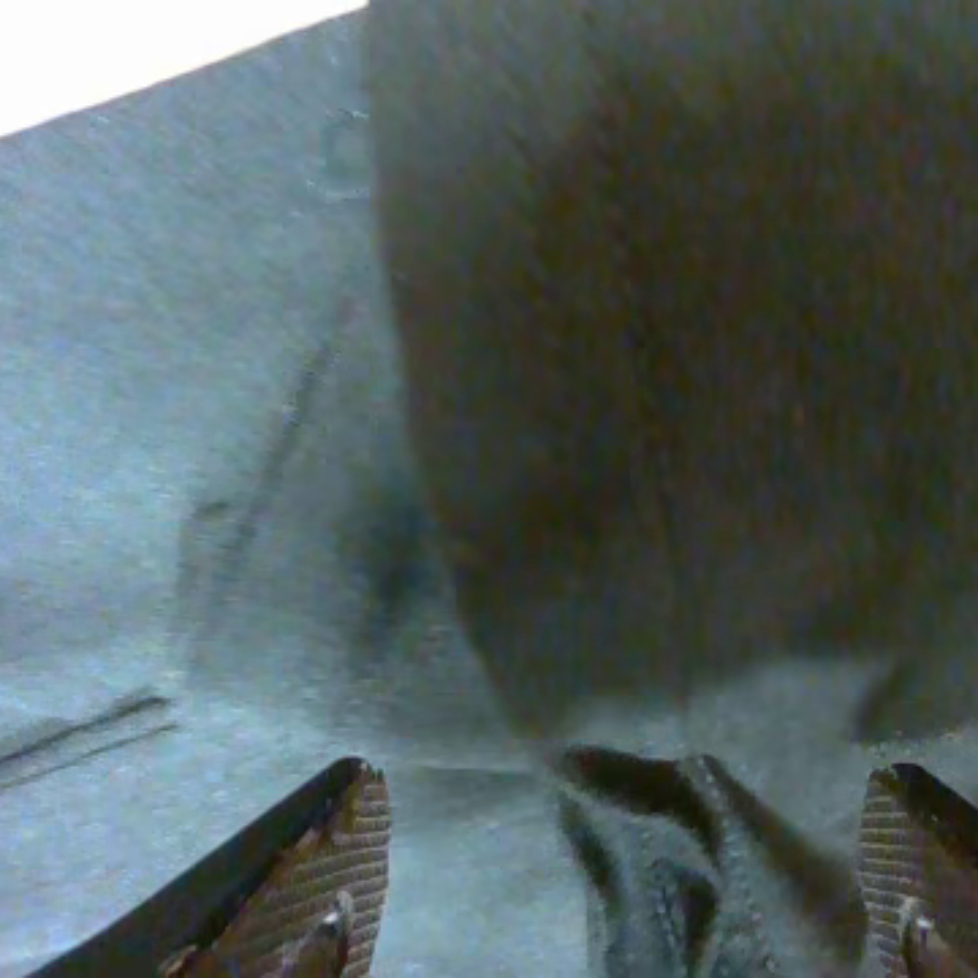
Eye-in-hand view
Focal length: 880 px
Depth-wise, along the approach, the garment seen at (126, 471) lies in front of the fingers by 4.6 centimeters.
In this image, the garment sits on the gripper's left.
